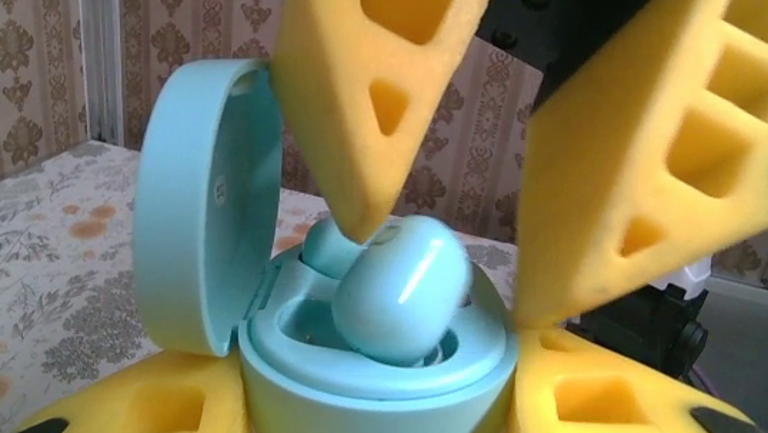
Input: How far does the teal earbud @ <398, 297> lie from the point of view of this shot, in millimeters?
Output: Estimated at 68 mm.
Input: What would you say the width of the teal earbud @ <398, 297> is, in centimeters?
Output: 1.4 cm, roughly.
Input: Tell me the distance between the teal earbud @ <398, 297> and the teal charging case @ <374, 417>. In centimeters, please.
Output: About 1.4 cm.
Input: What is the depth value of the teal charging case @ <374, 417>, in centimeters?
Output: The depth is 6.1 cm.
